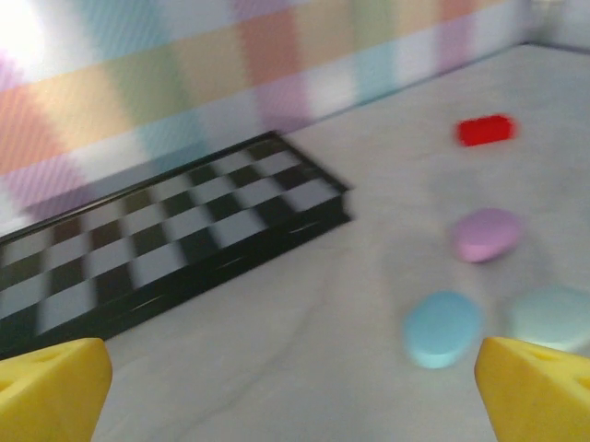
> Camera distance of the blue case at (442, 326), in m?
I'd estimate 0.248 meters.
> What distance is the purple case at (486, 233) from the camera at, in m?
The depth is 0.306 meters.
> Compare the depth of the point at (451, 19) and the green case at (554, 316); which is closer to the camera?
Looks like the green case at (554, 316).
